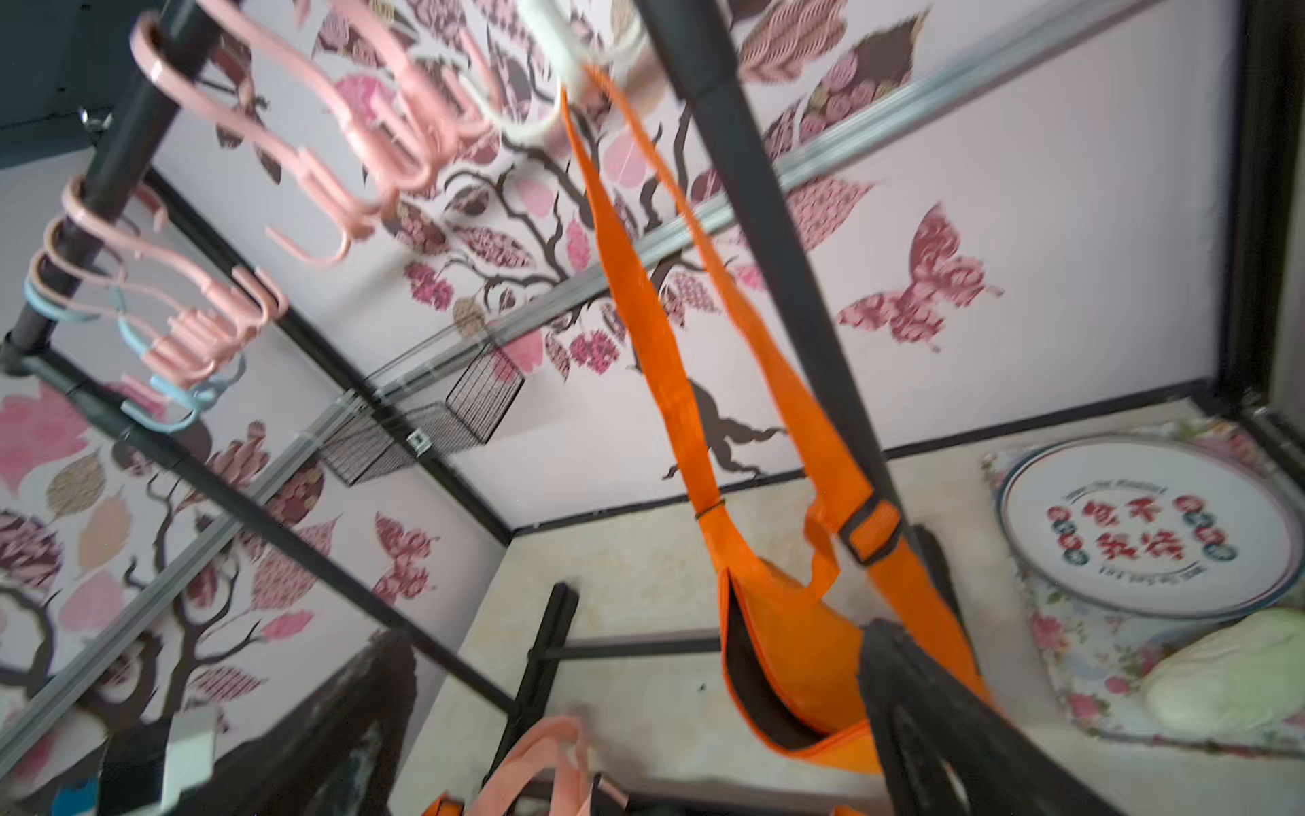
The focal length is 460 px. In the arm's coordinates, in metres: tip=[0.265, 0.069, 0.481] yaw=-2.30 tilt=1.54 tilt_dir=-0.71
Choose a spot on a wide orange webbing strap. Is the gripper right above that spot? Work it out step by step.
Wide orange webbing strap: at (899, 576)
Where the gripper would land: below the image
Offset right in the image ≈ 0.060 m
Offset up in the image ≈ 0.084 m
Image right, in the arm's axes = (cos(yaw), sin(yaw)) = (cos(-2.30), sin(-2.30)) = (-0.666, -0.746)
Image up, in the arm's axes = (-sin(yaw), cos(yaw)) = (0.746, -0.666)
Move = offset right × image right + offset up × image up = 0.060 × (-0.666, -0.746) + 0.084 × (0.746, -0.666) = (0.023, -0.101) m
New position = tip + move = (0.265, 0.069) + (0.023, -0.101) = (0.288, -0.032) m
Distance to move = √(0.023² + (-0.101)²) = 0.104 m
Lined up (within 0.02 m)? 0.104 ≥ 0.02, so no
